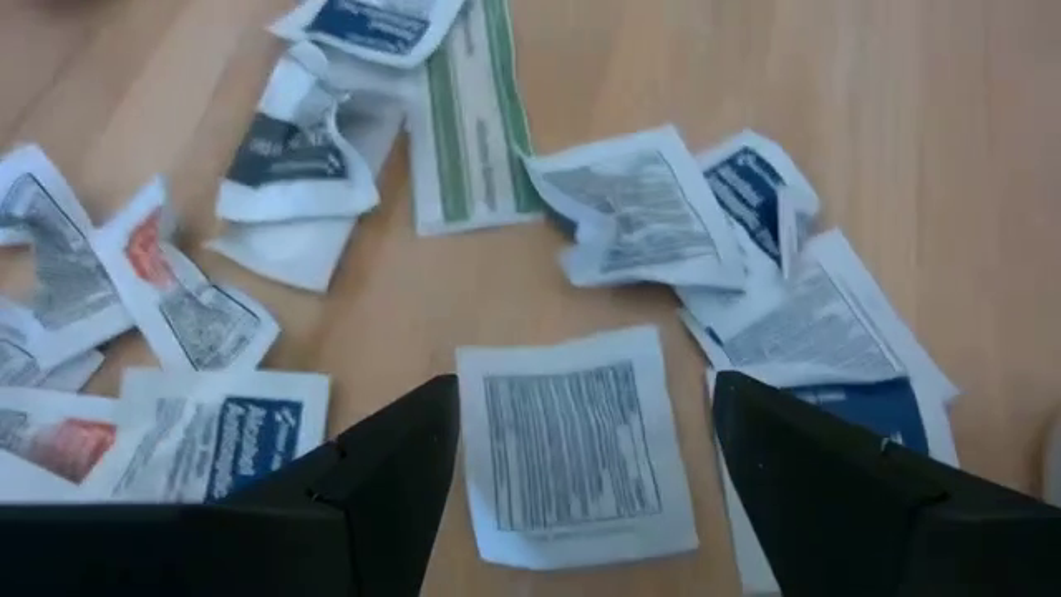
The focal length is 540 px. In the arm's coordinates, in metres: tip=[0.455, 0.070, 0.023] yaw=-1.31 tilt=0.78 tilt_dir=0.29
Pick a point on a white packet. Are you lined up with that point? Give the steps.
White packet: at (571, 440)
Where the gripper would land if lowered vertically: (580, 411)
Gap right in the picture ~ -0.002 m
Gap up in the picture ~ -0.007 m
Picture right, in the arm's axes = (cos(yaw), sin(yaw)) = (cos(-1.31), sin(-1.31)) = (0.258, -0.966)
Picture up, in the arm's axes = (-sin(yaw), cos(yaw)) = (0.966, 0.258)
Move = gap right * picture right + gap up * picture up = -0.002 * (0.258, -0.966) + (-0.007) * (0.966, 0.258) = (-0.007, 0.000) m
New position = tip + move = (0.455, 0.070) + (-0.007, 0.000) = (0.448, 0.070) m
Distance to move = sqrt((-0.007)**2 + 0.000**2) = 0.007 m
Lined up (within 0.02 m)? 0.007 < 0.02, so yes
